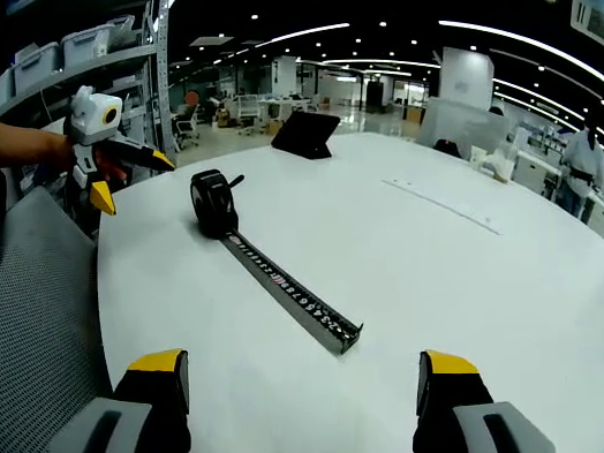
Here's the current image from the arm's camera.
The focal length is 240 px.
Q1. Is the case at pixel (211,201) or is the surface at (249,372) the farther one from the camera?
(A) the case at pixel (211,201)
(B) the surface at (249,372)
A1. (A) the case at pixel (211,201)

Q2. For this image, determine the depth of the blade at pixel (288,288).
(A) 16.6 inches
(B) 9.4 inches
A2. (B) 9.4 inches

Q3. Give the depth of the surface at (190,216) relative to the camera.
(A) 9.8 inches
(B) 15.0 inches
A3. (B) 15.0 inches

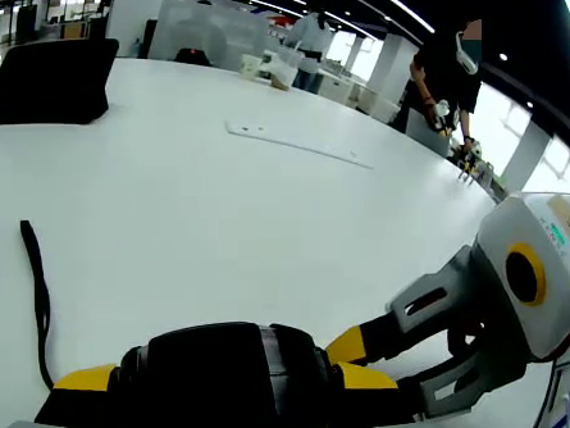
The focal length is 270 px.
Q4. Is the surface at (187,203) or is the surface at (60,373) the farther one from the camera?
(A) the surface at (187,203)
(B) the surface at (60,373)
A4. (A) the surface at (187,203)

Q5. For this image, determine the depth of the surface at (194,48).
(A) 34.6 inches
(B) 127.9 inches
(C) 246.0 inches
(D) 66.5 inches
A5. (A) 34.6 inches

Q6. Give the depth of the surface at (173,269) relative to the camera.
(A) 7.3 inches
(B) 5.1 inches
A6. (A) 7.3 inches

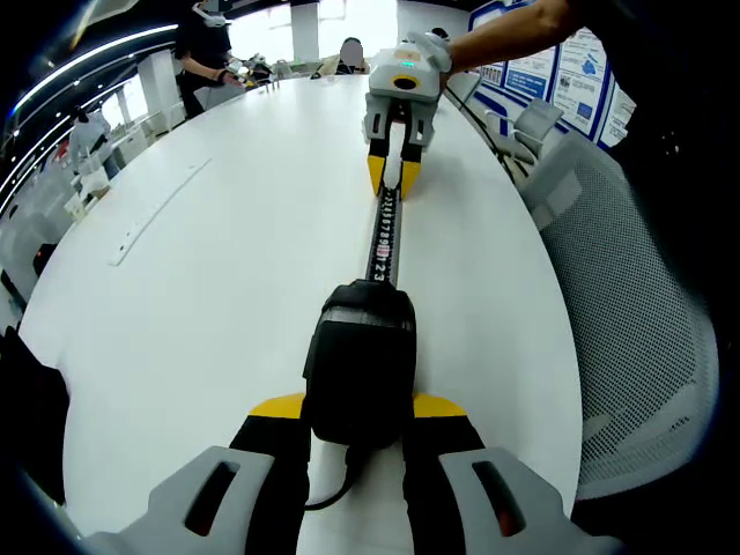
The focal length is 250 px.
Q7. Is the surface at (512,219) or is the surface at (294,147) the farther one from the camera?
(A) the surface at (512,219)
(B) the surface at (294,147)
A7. (B) the surface at (294,147)

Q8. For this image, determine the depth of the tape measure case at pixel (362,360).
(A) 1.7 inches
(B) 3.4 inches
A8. (B) 3.4 inches

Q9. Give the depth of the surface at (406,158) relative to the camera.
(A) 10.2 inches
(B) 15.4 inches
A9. (A) 10.2 inches

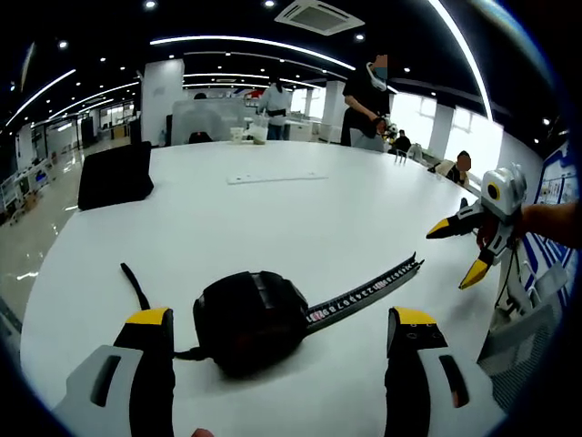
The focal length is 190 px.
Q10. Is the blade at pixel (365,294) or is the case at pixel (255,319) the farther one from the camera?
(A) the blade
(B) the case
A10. (A) the blade

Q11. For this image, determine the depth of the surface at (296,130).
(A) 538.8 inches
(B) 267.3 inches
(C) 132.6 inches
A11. (C) 132.6 inches

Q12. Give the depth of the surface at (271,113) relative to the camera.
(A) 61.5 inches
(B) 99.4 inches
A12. (B) 99.4 inches

